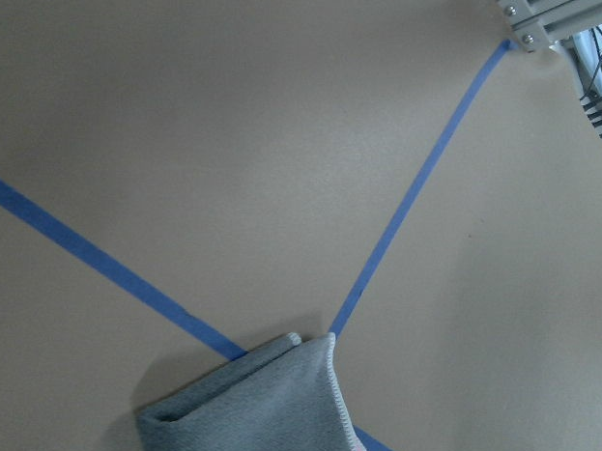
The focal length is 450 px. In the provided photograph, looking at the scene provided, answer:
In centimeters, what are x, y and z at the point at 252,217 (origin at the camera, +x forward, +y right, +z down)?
(28.6, -3.1, -0.5)

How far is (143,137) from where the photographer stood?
0.25 metres

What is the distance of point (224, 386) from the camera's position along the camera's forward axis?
0.27 meters

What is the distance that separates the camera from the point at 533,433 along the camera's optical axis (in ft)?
1.39

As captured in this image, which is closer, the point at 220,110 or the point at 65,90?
the point at 65,90

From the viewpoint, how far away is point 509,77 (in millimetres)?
414

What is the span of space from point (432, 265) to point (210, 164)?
19.8cm

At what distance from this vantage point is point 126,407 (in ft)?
0.81

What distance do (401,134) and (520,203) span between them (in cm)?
15.4

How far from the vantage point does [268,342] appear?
292 mm

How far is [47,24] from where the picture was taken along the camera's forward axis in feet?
0.76

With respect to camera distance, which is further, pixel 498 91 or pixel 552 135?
pixel 552 135

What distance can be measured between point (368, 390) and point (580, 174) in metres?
0.33

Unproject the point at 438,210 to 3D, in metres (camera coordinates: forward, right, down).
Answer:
(0.368, 0.112, -0.013)

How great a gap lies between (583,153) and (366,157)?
288 mm

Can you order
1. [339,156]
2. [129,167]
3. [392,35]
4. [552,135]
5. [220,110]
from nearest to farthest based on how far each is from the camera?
[129,167] < [220,110] < [339,156] < [392,35] < [552,135]

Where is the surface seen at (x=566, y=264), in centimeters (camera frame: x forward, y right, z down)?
(45.6, 27.1, 3.9)

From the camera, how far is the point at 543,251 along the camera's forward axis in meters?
0.44

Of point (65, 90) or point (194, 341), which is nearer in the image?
point (65, 90)

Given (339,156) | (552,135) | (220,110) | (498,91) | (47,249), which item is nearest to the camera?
(47,249)

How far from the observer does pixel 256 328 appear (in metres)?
0.29

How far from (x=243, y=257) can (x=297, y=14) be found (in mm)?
168
